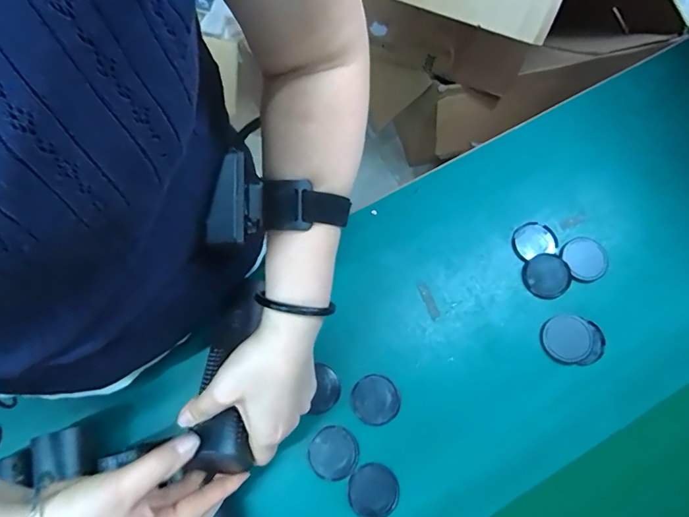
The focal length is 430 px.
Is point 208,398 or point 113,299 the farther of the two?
point 208,398

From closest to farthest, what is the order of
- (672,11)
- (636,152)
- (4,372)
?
(4,372) < (636,152) < (672,11)

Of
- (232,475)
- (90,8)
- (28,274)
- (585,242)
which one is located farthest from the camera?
(585,242)

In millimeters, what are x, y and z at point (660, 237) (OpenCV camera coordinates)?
(387, -25, 531)

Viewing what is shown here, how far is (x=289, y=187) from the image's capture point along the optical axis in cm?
29.9

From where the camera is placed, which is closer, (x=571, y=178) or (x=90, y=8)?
(x=90, y=8)

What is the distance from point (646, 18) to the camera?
1.139m

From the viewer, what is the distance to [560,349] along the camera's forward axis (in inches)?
18.76

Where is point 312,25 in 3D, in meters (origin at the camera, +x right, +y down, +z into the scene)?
(-0.019, -0.135, 0.251)

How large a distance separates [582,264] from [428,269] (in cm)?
17.6

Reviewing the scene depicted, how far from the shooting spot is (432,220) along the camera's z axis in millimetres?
516

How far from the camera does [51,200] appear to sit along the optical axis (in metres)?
0.149

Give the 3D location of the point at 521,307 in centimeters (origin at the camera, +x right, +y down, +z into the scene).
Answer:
(20.0, 5.6, 49.1)

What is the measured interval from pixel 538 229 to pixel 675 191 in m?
0.200

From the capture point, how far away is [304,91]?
286 mm

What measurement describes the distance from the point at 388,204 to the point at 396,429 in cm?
25.2

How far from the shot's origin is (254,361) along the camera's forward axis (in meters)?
0.306

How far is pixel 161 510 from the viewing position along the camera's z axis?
0.310 meters

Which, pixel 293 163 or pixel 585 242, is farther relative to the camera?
pixel 585 242

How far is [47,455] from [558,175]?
24.75 inches

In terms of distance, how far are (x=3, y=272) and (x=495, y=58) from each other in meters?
0.939

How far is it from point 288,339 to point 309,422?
0.181m

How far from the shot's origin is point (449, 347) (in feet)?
1.572
